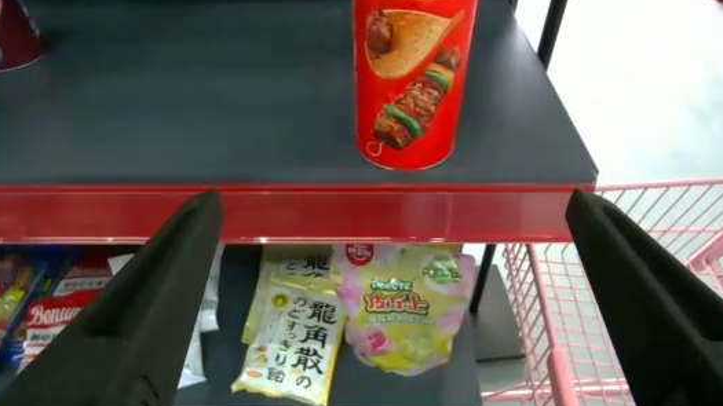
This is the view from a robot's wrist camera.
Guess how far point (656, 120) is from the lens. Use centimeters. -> The camera is 192.6 centimeters from point (656, 120).
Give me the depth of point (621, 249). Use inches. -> Close to 3.9 inches.
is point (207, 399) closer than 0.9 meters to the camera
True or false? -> True.
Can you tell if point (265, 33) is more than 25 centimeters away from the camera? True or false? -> True.
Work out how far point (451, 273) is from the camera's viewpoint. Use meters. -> The camera is 0.518 meters from point (451, 273).
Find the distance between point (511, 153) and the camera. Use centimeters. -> Roughly 30.2 centimeters.
